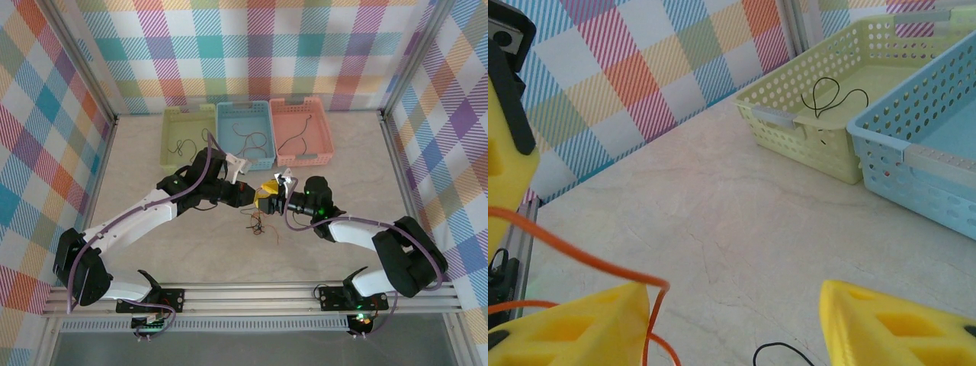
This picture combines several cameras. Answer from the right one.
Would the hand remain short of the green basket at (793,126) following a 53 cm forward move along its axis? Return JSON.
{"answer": false}
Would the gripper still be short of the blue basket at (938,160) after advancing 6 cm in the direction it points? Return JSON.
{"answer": true}
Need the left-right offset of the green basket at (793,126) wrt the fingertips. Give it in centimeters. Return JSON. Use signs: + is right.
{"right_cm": 6.8}
